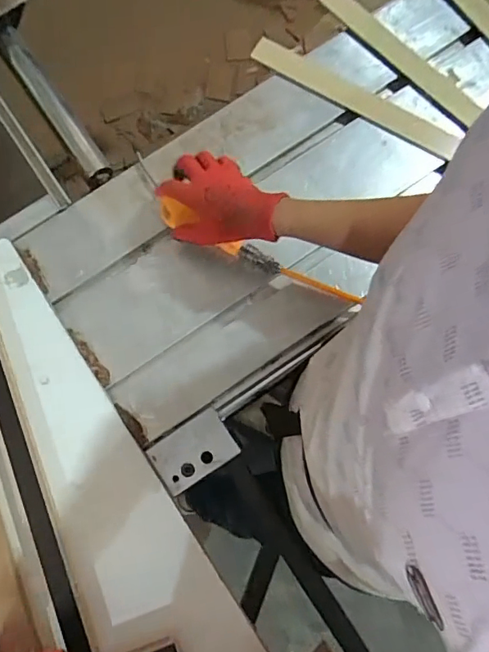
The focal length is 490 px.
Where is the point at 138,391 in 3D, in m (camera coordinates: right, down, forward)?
(-0.147, 0.090, 0.660)

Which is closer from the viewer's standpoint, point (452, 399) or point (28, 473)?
point (452, 399)

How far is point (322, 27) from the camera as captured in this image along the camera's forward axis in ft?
4.655

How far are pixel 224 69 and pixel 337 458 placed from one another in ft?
4.567

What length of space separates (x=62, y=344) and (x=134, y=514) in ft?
0.801

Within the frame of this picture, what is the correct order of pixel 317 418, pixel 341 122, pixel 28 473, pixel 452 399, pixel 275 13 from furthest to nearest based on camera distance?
pixel 275 13 > pixel 341 122 > pixel 28 473 > pixel 317 418 > pixel 452 399

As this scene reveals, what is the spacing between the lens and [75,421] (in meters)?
0.634

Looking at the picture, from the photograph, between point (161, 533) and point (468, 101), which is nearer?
point (161, 533)

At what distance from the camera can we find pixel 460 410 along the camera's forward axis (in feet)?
0.846

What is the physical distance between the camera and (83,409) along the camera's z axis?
63.9 centimetres

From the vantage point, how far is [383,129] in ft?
2.379

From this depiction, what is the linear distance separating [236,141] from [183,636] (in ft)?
2.150

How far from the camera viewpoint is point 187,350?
2.218 ft

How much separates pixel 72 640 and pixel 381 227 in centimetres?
60.6

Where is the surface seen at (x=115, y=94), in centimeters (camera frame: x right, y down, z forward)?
(-38.6, -68.3, 140.7)

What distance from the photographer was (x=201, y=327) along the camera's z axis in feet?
2.234

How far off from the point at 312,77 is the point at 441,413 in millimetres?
610

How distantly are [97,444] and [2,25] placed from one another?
68.6cm

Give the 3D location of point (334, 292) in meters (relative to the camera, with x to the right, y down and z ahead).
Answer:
(0.119, -0.046, 0.692)

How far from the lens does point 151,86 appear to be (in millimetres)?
1457

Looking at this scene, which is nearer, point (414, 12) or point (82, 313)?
point (82, 313)

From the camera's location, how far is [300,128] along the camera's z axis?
71.7cm

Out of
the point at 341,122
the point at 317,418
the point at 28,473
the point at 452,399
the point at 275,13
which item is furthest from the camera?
the point at 275,13
